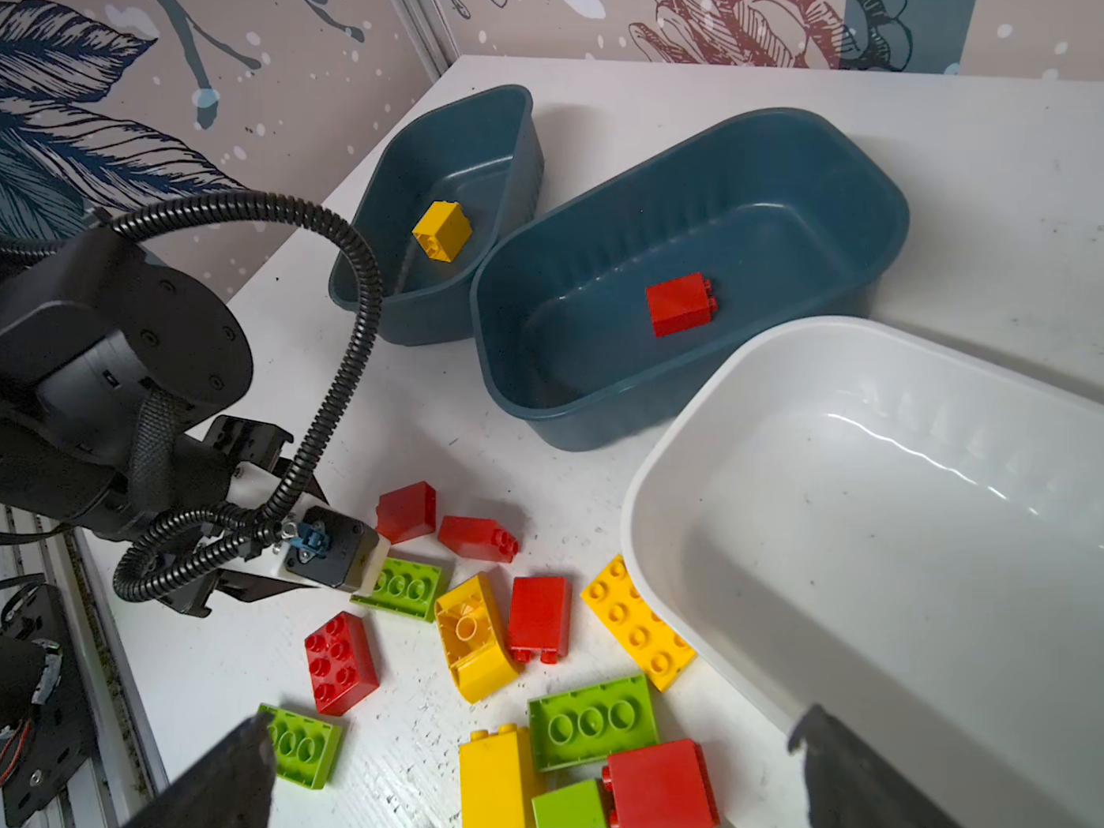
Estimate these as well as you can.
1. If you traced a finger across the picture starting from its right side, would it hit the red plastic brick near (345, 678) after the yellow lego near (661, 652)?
yes
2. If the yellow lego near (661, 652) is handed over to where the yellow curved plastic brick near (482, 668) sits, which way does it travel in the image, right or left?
left
